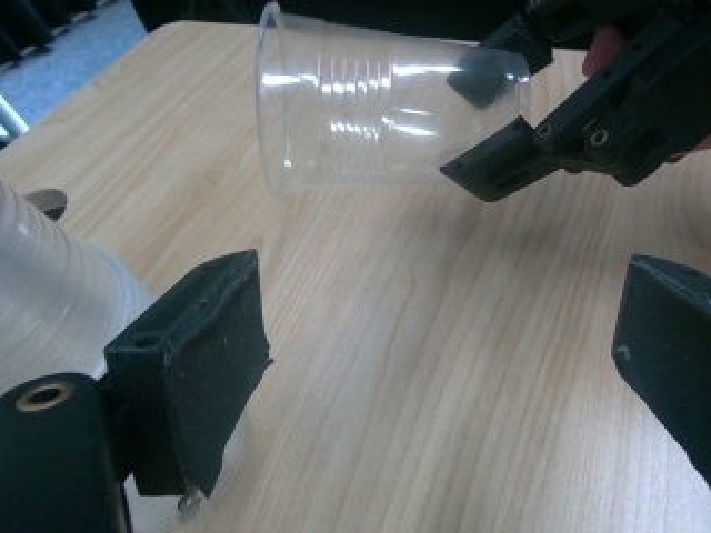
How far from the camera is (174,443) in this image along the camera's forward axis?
0.07 m

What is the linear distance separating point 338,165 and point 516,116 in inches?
2.64

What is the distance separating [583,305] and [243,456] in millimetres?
161

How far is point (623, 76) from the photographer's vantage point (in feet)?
0.43

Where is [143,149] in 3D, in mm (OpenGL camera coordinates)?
(-149, 82, -351)

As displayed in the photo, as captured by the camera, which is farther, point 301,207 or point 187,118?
point 187,118

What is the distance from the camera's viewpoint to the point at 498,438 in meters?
0.18

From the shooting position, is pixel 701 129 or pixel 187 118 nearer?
pixel 701 129

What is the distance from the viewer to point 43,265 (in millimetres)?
120

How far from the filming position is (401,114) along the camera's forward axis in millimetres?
170

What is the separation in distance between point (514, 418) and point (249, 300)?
136 millimetres

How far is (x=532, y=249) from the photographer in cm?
23.5

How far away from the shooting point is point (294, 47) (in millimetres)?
162

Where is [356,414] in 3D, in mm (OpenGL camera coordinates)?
(1, -62, -202)

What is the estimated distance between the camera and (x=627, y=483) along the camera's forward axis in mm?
165

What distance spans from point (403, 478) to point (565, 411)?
0.07 meters

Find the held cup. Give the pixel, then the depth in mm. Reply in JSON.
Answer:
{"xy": [369, 105], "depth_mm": 168}

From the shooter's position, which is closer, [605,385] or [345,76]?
[345,76]
